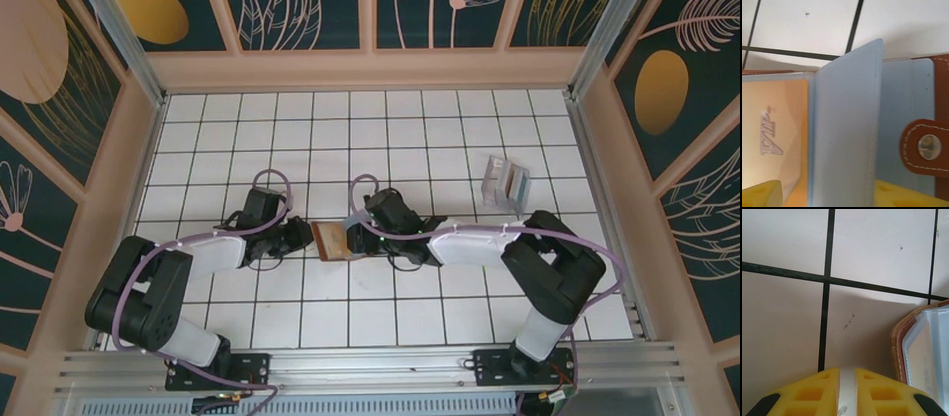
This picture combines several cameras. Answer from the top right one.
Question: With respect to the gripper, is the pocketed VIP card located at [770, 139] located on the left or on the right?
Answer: left

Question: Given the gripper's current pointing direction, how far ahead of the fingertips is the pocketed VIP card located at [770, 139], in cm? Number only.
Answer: 4.3

